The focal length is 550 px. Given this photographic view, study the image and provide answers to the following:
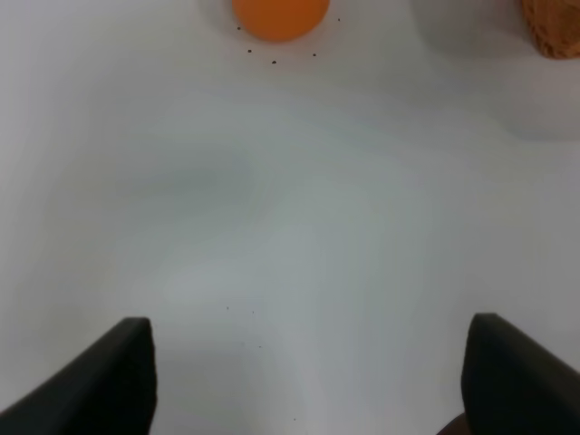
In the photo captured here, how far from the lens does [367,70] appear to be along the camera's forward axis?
44.3 centimetres

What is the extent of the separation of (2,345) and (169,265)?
11.4 cm

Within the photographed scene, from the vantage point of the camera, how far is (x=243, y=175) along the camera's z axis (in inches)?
15.86

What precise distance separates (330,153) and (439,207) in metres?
0.088

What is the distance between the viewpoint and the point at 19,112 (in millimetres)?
425

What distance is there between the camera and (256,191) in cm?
39.7

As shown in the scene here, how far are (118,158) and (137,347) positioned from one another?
0.327 m

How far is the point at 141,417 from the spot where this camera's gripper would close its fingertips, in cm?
3.8

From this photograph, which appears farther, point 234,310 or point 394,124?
point 394,124

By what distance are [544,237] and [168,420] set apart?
27.5 centimetres

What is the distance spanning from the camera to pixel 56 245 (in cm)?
38.0

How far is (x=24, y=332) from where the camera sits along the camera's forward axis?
35.5 centimetres

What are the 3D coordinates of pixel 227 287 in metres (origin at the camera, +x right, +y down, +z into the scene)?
(-0.046, 0.045, 0.367)

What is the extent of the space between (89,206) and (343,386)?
215mm

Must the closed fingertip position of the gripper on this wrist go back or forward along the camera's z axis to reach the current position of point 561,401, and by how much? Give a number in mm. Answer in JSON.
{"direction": "back", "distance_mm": 38}

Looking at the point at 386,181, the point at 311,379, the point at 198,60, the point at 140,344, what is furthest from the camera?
the point at 198,60

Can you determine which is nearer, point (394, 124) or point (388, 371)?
point (388, 371)

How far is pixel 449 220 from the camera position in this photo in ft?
1.272

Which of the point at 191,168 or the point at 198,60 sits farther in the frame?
the point at 198,60

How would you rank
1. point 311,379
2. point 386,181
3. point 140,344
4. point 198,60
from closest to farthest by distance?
point 140,344, point 311,379, point 386,181, point 198,60

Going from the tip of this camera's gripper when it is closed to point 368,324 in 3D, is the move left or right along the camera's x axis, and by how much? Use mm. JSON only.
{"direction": "right", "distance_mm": 44}

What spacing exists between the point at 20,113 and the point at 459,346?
0.410 m

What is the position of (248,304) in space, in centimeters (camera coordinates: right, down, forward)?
(-3.1, 5.6, 36.2)

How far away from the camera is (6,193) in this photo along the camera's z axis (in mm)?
396

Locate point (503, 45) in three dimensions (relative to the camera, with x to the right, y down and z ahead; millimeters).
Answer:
(170, -142, 454)

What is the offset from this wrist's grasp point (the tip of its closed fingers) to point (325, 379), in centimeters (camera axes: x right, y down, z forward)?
(1.6, 6.9, 21.9)

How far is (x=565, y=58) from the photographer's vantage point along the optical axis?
44.4 cm
